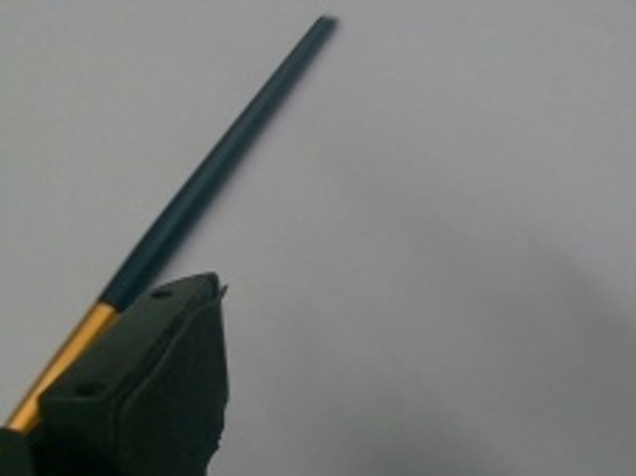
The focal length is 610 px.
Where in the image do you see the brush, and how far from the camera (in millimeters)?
(217, 158), 175 millimeters

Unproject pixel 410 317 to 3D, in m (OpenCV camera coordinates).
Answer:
(0.024, 0.020, 0.152)

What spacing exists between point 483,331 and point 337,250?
43mm

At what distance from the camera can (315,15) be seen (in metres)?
0.197

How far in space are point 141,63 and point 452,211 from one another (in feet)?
0.340

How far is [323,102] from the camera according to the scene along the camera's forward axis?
18.2cm

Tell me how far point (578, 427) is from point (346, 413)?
0.183 feet

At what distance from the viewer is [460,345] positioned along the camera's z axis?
0.485ft

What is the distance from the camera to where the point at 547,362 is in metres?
0.144

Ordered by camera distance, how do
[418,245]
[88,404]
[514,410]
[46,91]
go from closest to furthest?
[88,404] < [514,410] < [418,245] < [46,91]

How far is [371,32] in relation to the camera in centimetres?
19.3

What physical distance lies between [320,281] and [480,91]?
3.02 inches

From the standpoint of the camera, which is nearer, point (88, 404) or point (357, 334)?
point (88, 404)

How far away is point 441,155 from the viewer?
0.172m

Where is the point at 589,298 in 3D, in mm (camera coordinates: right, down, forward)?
(70, 16, 150)

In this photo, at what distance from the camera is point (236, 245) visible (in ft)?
0.539

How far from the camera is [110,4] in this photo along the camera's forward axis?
203 mm

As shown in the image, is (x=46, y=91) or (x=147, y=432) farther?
(x=46, y=91)
